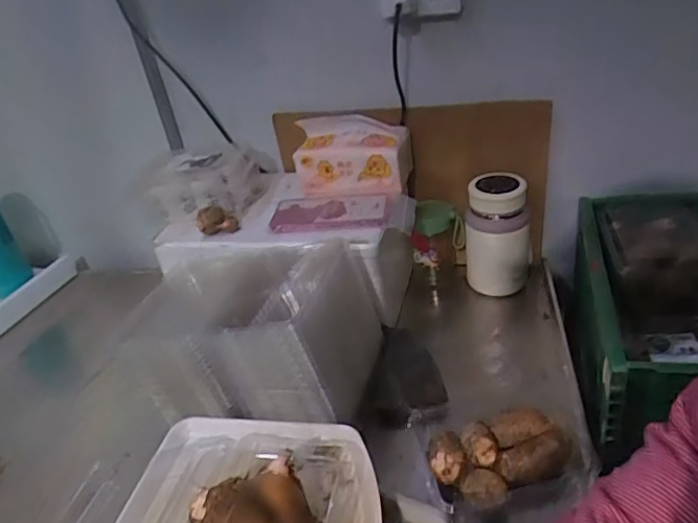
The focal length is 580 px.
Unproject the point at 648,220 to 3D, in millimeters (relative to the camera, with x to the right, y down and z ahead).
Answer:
(449, -62, 859)

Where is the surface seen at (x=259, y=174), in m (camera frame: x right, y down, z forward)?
(-0.156, -0.152, 1.016)

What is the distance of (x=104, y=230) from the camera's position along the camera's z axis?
1.329 metres

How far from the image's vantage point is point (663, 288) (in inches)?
30.15

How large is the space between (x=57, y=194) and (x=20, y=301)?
28.1cm

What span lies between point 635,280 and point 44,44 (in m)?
1.043

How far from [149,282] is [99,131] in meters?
0.318

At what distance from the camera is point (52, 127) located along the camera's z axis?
1164 mm

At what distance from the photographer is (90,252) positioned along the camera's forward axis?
1.361 metres

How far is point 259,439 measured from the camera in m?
0.591

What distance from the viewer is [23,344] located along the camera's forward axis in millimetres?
1116

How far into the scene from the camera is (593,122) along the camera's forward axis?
0.827 meters

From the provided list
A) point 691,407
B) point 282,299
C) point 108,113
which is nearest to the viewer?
point 691,407

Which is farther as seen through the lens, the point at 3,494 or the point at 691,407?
the point at 3,494

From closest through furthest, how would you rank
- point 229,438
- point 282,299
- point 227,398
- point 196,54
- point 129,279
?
point 229,438
point 227,398
point 282,299
point 196,54
point 129,279

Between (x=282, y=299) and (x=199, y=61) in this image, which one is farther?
(x=199, y=61)

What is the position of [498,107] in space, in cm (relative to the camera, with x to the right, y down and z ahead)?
(21.5, -22.2, 83.0)

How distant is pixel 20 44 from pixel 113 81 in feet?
0.638

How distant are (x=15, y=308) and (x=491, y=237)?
0.868 meters

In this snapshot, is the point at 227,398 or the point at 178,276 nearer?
the point at 227,398

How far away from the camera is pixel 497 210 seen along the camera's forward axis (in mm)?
852

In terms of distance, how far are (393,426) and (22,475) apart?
0.481 meters

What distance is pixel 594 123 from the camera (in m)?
0.829
